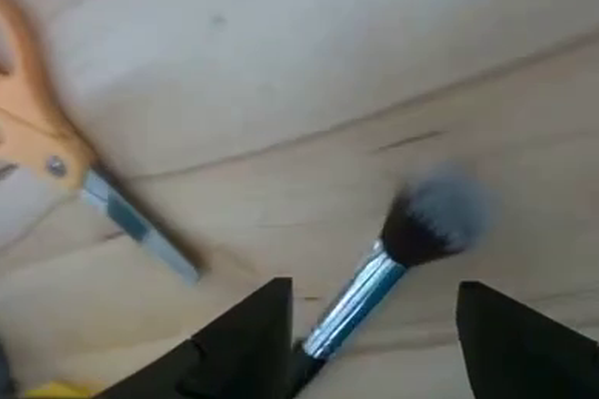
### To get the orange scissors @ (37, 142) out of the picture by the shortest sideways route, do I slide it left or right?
left

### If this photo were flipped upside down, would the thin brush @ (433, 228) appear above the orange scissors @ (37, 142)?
yes

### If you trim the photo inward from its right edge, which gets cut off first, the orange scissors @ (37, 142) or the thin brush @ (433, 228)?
the thin brush

